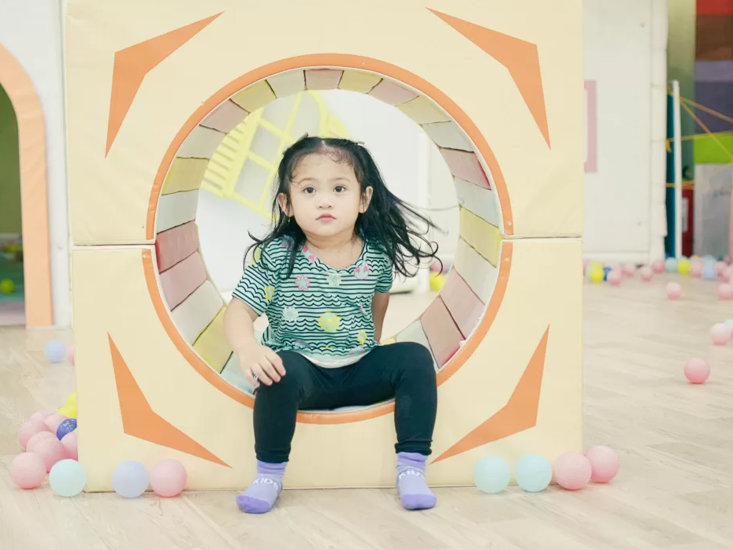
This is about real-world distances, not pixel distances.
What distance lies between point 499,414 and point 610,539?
1.15 ft

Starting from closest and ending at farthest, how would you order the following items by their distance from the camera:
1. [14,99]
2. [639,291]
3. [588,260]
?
[14,99] < [639,291] < [588,260]

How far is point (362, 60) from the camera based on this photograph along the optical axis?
1.76 m

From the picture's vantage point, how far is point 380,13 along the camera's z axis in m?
1.74

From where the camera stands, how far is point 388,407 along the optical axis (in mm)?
1805

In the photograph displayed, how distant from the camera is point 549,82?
70.2 inches

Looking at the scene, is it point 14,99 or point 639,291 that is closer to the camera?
point 14,99

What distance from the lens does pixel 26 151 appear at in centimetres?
360

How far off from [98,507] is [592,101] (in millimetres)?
4281

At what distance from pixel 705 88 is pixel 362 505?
479cm

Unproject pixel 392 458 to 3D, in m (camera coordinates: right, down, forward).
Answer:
(0.05, 0.35, 1.81)

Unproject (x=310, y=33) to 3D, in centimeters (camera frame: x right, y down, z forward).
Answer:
(-10, -44, 175)

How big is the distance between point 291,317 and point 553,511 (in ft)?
2.01

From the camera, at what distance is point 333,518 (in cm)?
165

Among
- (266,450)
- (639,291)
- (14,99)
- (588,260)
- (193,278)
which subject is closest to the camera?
(266,450)

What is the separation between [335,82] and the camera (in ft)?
6.60

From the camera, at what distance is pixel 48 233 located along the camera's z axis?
12.0 ft

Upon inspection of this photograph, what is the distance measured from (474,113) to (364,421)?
0.61 meters

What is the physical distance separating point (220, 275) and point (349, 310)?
2196mm

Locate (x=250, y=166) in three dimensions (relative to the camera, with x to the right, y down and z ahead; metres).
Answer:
(-0.48, -0.45, 3.98)

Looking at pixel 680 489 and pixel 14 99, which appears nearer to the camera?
pixel 680 489

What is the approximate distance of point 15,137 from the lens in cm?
672

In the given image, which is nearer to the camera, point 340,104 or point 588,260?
point 340,104
